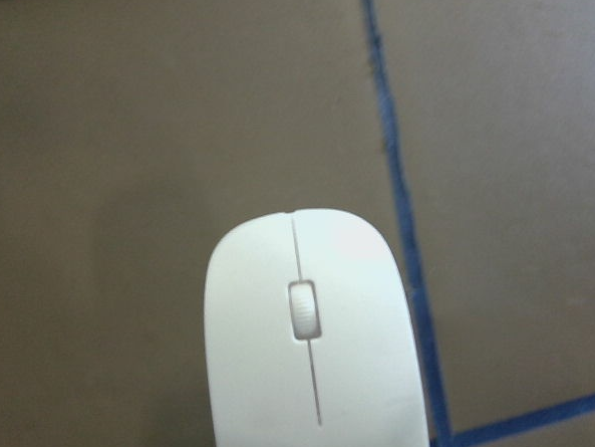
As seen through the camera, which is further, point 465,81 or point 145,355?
point 465,81

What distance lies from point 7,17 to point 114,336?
0.548 ft

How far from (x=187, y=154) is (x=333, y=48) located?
0.097 metres

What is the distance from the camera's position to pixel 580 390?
0.261 meters

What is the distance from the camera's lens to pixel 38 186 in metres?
0.229

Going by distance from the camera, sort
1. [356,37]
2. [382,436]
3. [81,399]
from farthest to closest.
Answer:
[356,37] → [81,399] → [382,436]

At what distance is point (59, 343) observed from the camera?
0.741ft

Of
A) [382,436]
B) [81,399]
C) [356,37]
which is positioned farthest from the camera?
[356,37]

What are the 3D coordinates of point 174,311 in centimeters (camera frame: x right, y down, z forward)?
(-6.2, 4.5, 23.4)

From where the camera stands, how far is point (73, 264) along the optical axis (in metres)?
0.229

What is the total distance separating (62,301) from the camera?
0.227 metres

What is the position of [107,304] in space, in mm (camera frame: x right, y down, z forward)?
(-94, 40, 230)

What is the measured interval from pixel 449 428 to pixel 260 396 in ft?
0.588

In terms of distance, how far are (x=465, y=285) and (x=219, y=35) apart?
188mm

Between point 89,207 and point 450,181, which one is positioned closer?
point 89,207

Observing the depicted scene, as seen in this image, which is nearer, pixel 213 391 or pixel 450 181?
pixel 213 391

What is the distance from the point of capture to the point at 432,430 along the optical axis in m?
0.245

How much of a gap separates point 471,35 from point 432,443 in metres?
0.224

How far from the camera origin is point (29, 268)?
0.741 feet

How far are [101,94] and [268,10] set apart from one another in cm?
9.7

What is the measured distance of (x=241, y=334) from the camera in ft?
0.374

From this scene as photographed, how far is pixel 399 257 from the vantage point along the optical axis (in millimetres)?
251

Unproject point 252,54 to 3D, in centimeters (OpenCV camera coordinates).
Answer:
(-2.4, -8.9, 24.7)
